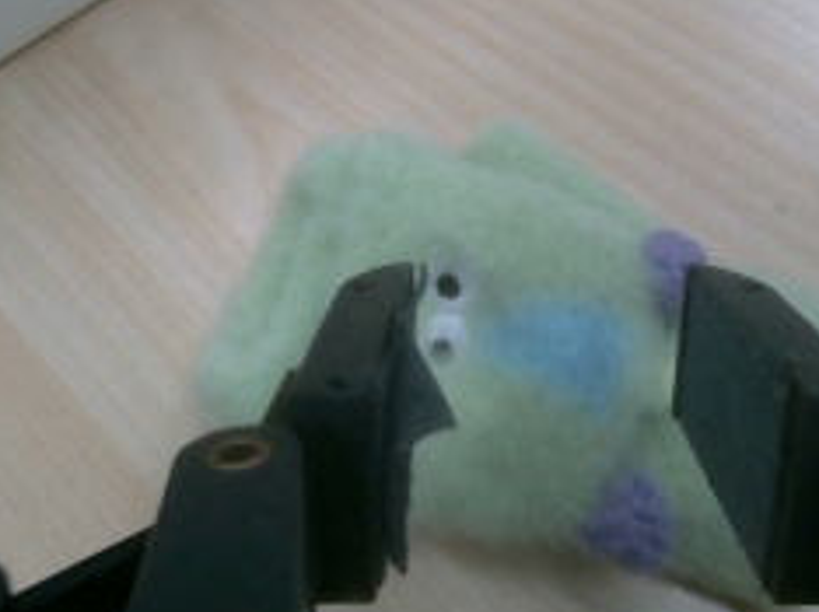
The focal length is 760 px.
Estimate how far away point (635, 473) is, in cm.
12.2
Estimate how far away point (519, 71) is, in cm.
18.4
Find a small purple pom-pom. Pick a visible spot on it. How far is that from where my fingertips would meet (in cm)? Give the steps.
Where the fingertips would meet: at (538, 316), depth ≈ 11.2 cm
Small purple pom-pom: at (631, 526), depth ≈ 12.0 cm
Forward = object depth − fingertip depth = 12.0 − 11.2 = 0.8 cm
Right of the fingertips ≈ 1.6 cm
Down from the fingertips ≈ 3.4 cm
Total distance = √(forward² + right² + down²) = √(0.8² + 1.6² + 3.4²) = 3.8 cm
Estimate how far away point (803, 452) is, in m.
0.071
